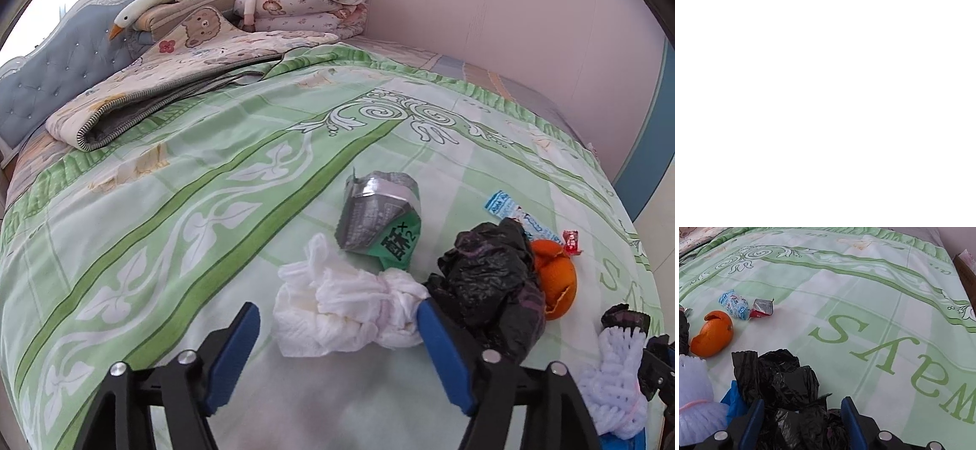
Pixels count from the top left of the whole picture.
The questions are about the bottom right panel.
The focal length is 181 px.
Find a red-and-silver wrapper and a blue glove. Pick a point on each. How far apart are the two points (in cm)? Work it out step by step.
Red-and-silver wrapper: pixel (762, 308), depth ≈ 21.0 cm
Blue glove: pixel (734, 401), depth ≈ 12.0 cm
Difference in the image plane ≈ 9.0 cm
Depth difference = 21.0 - 12.0 = 9.0 cm
Straight-line distance = √(difference in the image plane² + depth difference²) = √(9.0² + 9.0²) = 12.7 cm
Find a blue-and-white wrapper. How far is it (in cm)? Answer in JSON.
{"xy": [733, 306], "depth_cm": 23.2}
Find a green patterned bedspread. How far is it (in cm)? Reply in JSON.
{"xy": [861, 287], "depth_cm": 25.0}
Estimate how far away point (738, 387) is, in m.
0.124
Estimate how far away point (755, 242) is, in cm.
47.9
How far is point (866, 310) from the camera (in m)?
0.216
